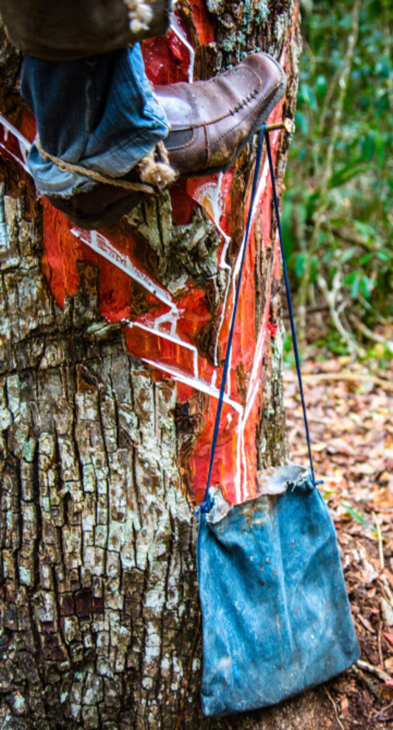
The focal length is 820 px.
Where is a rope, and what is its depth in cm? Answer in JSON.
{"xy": [207, 498], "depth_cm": 98.1}
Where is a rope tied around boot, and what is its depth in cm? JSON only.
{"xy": [145, 168], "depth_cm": 78.8}
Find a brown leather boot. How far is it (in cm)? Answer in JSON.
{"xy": [192, 134], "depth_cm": 81.7}
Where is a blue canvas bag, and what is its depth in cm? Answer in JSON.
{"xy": [271, 576], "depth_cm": 101.1}
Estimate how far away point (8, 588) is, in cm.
103.1
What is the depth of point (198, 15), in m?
0.87
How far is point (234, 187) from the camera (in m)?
0.94
